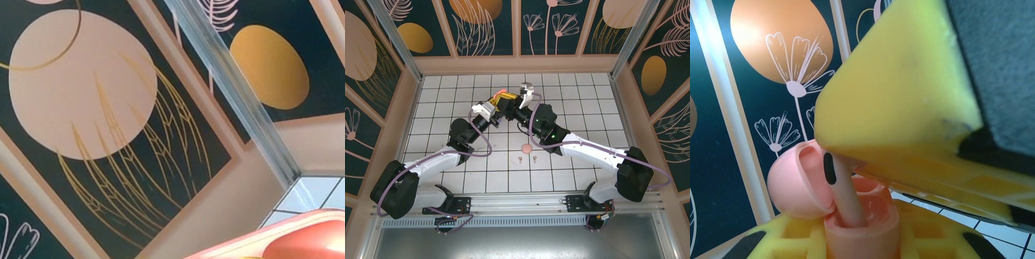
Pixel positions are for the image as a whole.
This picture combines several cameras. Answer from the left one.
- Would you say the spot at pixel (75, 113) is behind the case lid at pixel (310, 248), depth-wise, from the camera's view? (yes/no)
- yes
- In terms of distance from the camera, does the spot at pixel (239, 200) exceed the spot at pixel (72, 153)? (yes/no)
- yes
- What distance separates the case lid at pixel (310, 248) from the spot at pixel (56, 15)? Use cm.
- 63.9 cm
